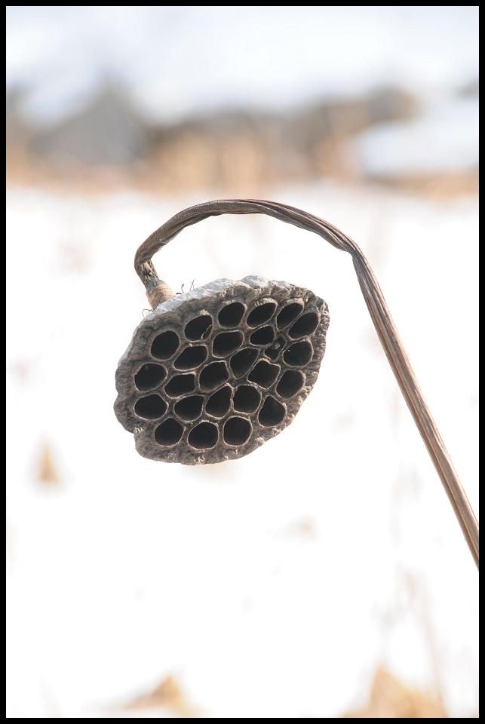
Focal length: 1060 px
Planning a pinch grasp: is the dried lotus seed pod seen at column 220, row 369 narrower than the 2 inches finger gap? Write 1 for yes and 0 for no.
=> 0
What's the distance between the bent stem seen at column 373, row 311 and the dried lotus seed pod seen at column 220, row 369? Don't use digits.
=> Three inches.
